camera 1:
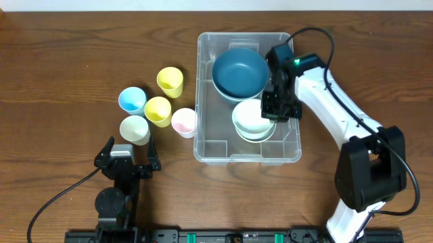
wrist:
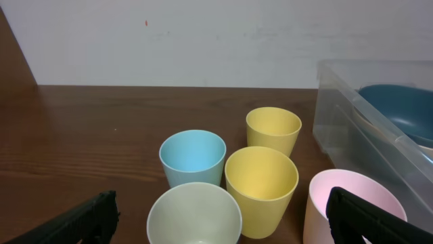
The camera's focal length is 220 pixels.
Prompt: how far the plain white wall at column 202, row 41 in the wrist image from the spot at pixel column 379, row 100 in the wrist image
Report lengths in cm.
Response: 39 centimetres.

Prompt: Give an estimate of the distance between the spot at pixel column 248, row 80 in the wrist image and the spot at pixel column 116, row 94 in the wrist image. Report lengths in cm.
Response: 35 centimetres.

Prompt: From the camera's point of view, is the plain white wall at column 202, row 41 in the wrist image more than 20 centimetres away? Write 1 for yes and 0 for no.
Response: 1

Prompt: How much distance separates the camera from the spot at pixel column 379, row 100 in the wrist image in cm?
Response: 38 centimetres.

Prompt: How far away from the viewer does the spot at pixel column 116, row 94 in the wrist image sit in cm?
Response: 57 centimetres.

